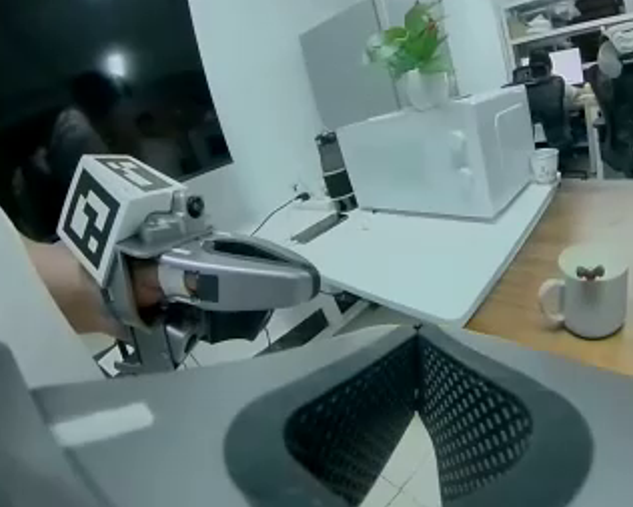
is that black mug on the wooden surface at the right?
there's a mug there, but it's white or cream rather than black.

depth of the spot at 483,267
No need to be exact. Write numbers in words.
eighteen inches

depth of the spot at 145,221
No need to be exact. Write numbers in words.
nine inches

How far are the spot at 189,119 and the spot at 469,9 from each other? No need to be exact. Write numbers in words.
one hundred two inches

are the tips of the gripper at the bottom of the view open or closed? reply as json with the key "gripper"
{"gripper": "closed"}

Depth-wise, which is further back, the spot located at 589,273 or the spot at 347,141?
the spot at 347,141

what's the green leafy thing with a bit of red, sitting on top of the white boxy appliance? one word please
plant

